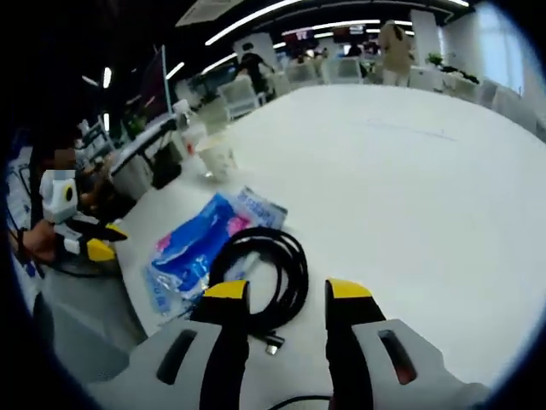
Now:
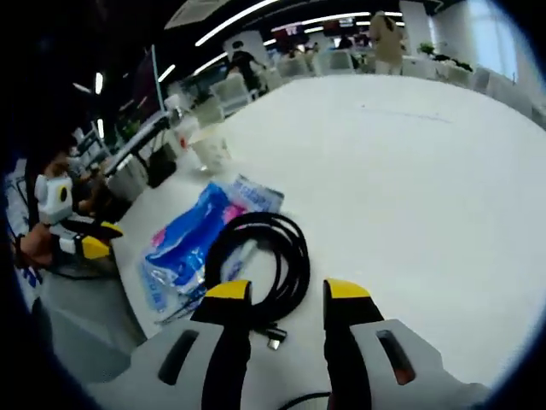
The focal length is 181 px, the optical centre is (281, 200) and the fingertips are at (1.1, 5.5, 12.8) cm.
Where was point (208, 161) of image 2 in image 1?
[214, 169]
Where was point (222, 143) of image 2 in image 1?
[229, 153]
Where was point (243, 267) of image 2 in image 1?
[245, 278]
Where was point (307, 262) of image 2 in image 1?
[306, 278]
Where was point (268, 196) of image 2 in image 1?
[272, 211]
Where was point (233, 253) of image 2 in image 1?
[236, 263]
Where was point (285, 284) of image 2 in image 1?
[284, 297]
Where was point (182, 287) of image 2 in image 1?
[186, 293]
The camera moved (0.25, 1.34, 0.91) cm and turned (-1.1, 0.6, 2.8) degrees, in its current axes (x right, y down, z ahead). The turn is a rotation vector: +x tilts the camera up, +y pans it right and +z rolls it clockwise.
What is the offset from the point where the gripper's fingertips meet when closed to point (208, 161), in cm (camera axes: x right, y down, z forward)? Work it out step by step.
In image 1: (214, 169)
Lens distortion: small
Corrected for the turn = (214, 169) rotated by (1.1, -0.6, -2.8) degrees = (210, 169)
Shift in y = 169 - 161 = 8 px, too small to triangulate
Estimated depth ≈ 30.0 cm
Right of the camera ≈ -12.9 cm
Down from the camera ≈ -7.0 cm
Offset = (right, down, depth) - fingertips = (-12.9, -7.0, 30.0) - (1.1, 5.5, 12.8) = (-14.0, -12.5, 17.2) cm
Between the fingers? no
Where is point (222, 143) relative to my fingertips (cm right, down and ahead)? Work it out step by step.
In image 1: (229, 153)
Lens distortion: small
Corrected for the turn = (229, 153) rotated by (1.1, -0.6, -2.8) degrees = (224, 152)
Shift in y = 152 - 143 = 9 px, too small to triangulate
Estimated depth ≈ 30.0 cm
Right of the camera ≈ -10.5 cm
Down from the camera ≈ -10.0 cm
Offset = (right, down, depth) - fingertips = (-10.5, -10.0, 30.0) - (1.1, 5.5, 12.8) = (-11.6, -15.5, 17.2) cm
Between the fingers? no
